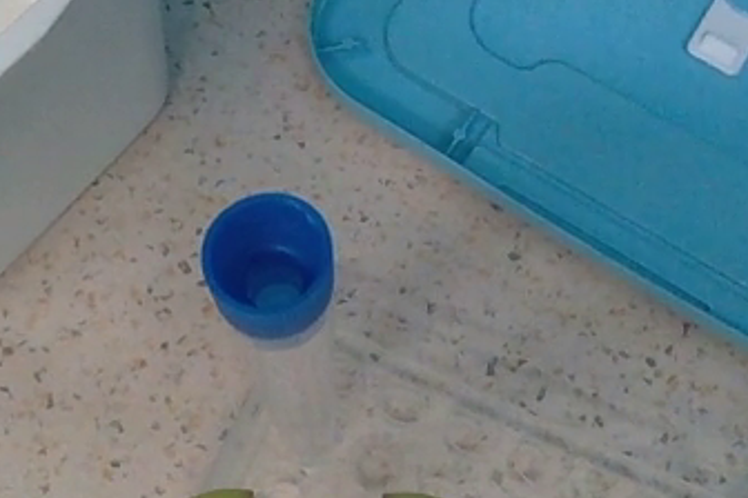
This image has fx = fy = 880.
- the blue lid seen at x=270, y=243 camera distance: 10 cm
